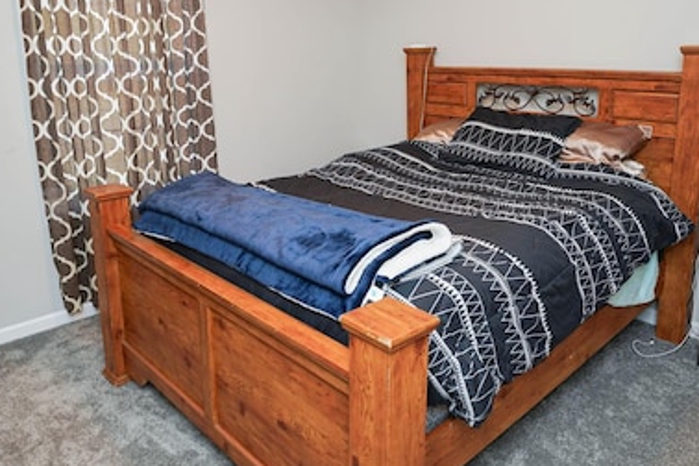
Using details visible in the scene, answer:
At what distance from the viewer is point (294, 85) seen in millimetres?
3926

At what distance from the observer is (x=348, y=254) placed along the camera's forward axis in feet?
5.17

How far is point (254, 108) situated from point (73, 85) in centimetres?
115

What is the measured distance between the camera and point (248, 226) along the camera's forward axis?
1.86m

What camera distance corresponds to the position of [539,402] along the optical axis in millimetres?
2207

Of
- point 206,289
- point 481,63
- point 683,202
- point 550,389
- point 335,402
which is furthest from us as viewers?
point 481,63

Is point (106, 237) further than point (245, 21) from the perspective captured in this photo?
No

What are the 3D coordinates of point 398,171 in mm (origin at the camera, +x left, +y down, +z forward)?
(-252, -322, 2931)

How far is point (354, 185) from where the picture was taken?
2720mm

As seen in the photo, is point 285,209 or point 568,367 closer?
point 285,209

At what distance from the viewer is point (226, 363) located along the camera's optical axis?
189 cm

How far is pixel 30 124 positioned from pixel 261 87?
1.40 metres

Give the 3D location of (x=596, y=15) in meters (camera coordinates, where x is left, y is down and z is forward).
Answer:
(-1.31, -1.15, 2.92)

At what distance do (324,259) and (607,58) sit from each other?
2.19 m

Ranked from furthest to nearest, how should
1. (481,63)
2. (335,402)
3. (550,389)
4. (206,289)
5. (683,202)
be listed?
(481,63), (683,202), (550,389), (206,289), (335,402)

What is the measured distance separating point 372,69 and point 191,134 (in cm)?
148

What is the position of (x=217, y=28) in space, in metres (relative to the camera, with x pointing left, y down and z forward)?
(0.81, -1.25, 3.42)

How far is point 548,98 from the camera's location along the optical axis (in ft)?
10.7

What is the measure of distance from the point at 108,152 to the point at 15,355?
1081 millimetres

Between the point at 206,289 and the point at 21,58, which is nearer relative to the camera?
the point at 206,289

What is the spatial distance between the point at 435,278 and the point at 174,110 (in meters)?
2.24

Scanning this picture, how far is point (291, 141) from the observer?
4.03m

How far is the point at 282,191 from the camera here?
268 centimetres
